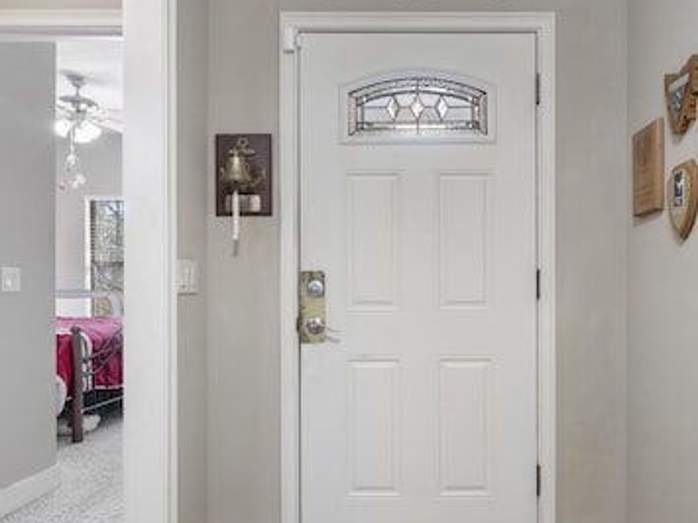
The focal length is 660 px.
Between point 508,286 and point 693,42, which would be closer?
point 693,42

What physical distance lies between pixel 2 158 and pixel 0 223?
0.30 metres

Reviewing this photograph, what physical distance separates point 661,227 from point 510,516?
1236 millimetres

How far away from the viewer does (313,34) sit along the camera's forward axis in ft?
8.70

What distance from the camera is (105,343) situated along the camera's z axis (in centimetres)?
520

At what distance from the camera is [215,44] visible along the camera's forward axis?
2.67m

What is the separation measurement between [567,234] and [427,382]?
0.79 m

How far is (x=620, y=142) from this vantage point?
97.4 inches

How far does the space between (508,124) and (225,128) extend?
1.09 metres

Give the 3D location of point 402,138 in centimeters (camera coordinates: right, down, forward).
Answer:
(21, -47, 259)

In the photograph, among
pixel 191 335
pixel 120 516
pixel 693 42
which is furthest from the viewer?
pixel 120 516

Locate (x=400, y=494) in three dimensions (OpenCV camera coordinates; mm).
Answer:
(203, 910, 2516)

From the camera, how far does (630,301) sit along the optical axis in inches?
94.6

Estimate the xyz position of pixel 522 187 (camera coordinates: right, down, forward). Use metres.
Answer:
(0.68, -0.29, 2.53)

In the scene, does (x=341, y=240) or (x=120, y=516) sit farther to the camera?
(x=120, y=516)

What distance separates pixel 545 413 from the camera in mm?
2458

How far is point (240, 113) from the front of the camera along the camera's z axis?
2.65 meters

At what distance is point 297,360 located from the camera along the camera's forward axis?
2581 mm

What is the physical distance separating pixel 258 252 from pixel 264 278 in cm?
10

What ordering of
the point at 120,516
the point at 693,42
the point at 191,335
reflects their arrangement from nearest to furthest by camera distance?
the point at 693,42
the point at 191,335
the point at 120,516

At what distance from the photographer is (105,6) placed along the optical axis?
9.17ft

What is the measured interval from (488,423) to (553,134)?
1.15 metres

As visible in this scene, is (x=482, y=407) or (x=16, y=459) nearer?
(x=482, y=407)
